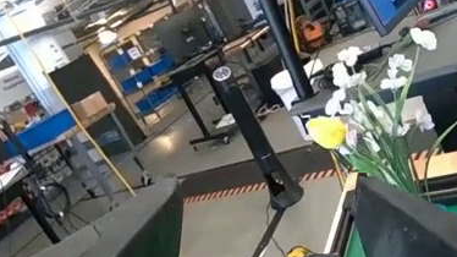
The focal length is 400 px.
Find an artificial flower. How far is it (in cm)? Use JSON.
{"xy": [325, 129], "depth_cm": 43.7}
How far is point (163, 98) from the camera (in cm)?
596.7
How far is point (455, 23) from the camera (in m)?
1.084
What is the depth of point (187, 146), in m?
4.980
